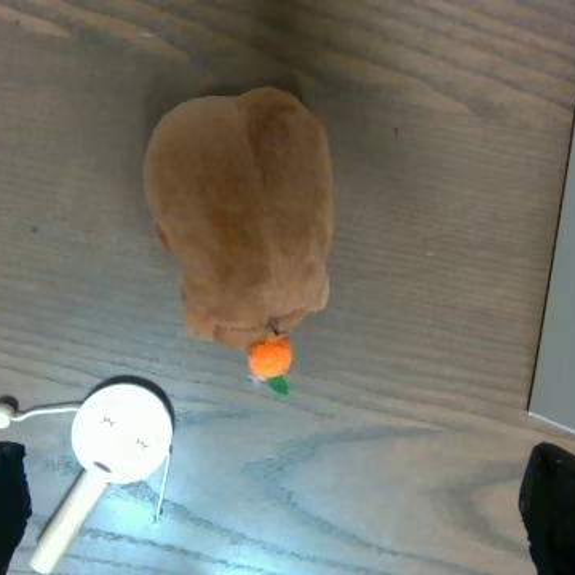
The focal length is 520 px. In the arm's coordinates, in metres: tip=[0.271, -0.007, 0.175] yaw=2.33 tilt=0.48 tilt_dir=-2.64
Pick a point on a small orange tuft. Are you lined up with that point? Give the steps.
Small orange tuft: at (272, 350)
Where the gripper would land: (219, 354)
Gap right in the picture ≈ 0.022 m
Gap up in the picture ≈ 0.007 m
Picture right, in the arm's axes = (cos(yaw), sin(yaw)) = (cos(2.33), sin(2.33)) = (-0.688, 0.725)
Picture up, in the arm's axes = (-sin(yaw), cos(yaw)) = (-0.725, -0.688)
Move = gap right · picture right + gap up · picture up = 0.022 · (-0.688, 0.725) + 0.007 · (-0.725, -0.688) = (-0.020, 0.011) m
Goal = tip + move = (0.271, -0.007) + (-0.020, 0.011) = (0.251, 0.004) m
Distance to move = √((-0.020)² + 0.011²) = 0.023 m
Lined up (within 0.02 m)? 0.023 ≥ 0.02, so no
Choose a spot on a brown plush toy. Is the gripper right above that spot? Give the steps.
Brown plush toy: at (237, 150)
Where the gripper would land: (219, 354)
Gap right in the picture ≈ 0.002 m
Gap up in the picture ≈ 0.086 m
Picture right, in the arm's axes = (cos(yaw), sin(yaw)) = (cos(2.33), sin(2.33)) = (-0.688, 0.725)
Picture up, in the arm's axes = (-sin(yaw), cos(yaw)) = (-0.725, -0.688)
Move = gap right · picture right + gap up · picture up = 0.002 · (-0.688, 0.725) + 0.086 · (-0.725, -0.688) = (-0.064, -0.058) m
Goal = tip + move = (0.271, -0.007) + (-0.064, -0.058) = (0.207, -0.065) m
Distance to move = √((-0.064)² + (-0.058)²) = 0.086 m
Lined up (within 0.02 m)? 0.086 ≥ 0.02, so no
